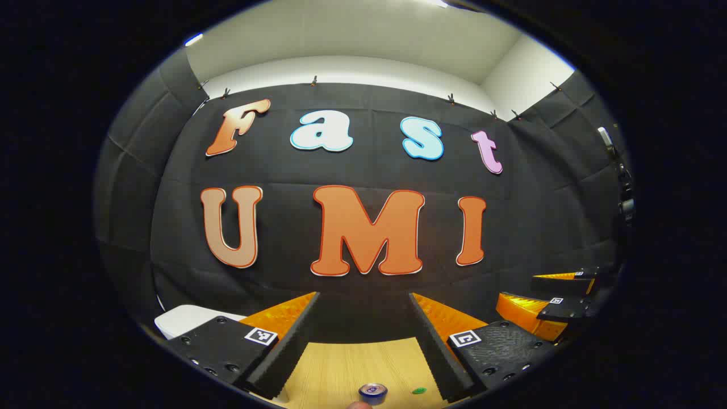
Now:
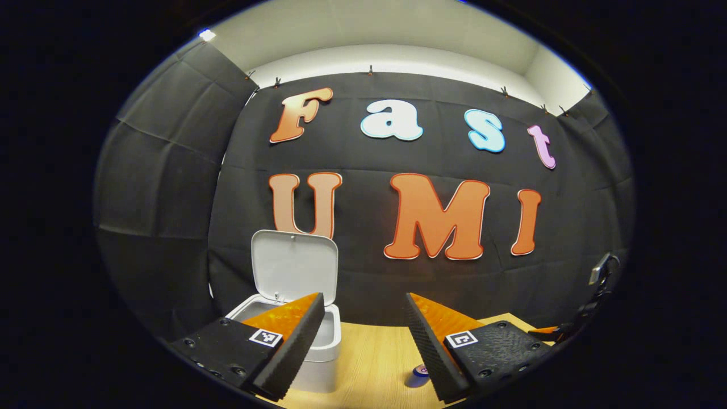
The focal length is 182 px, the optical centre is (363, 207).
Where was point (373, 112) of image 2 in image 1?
[305, 123]
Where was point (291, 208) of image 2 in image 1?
[219, 223]
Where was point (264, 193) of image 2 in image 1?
[198, 207]
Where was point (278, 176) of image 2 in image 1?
[207, 190]
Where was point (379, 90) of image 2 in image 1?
[316, 100]
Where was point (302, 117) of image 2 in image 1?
[237, 129]
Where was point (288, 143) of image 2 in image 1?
[222, 156]
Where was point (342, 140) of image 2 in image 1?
[271, 152]
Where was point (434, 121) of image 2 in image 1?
[367, 131]
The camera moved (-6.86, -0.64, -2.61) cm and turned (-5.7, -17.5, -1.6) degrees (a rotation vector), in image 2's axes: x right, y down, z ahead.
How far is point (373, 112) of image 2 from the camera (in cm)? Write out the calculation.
Same point in image 1: (305, 123)
Lens distortion: too large to triangulate
Estimated depth ~ 68.1 cm
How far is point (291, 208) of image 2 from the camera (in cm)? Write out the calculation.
Same point in image 1: (219, 223)
Lens distortion: too large to triangulate
Estimated depth ~ 69.7 cm
